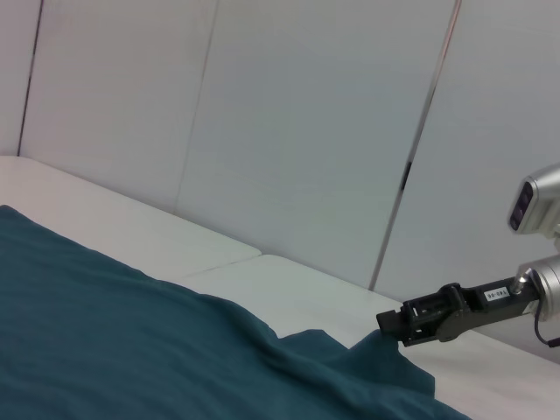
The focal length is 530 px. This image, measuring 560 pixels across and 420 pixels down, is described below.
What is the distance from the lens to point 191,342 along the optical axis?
494mm

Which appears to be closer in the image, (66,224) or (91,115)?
(66,224)

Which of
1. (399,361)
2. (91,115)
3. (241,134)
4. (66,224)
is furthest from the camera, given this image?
(91,115)

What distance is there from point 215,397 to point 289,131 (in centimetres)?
52.1

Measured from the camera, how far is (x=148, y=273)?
64.6cm

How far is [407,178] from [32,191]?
59.6cm

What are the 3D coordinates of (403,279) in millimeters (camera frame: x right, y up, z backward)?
(195, -99, -802)

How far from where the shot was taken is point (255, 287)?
2.306 ft

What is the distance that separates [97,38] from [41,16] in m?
0.142

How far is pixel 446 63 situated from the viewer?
741 mm

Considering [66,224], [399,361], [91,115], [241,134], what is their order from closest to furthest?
1. [399,361]
2. [66,224]
3. [241,134]
4. [91,115]

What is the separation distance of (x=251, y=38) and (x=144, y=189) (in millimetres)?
340

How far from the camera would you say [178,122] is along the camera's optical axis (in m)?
0.948

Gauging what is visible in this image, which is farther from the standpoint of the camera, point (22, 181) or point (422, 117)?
point (22, 181)

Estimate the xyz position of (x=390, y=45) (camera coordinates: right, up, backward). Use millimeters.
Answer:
(168, 241, -771)

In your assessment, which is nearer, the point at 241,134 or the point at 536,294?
the point at 536,294

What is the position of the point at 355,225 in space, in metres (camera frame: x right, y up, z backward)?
(0.126, -0.018, -0.824)

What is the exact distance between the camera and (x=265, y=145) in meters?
0.877

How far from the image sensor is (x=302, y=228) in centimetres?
86.4

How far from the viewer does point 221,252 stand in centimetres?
81.8

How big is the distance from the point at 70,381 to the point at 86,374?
0.014 meters

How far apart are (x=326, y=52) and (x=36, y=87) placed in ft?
2.000

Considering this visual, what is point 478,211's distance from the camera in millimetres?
746
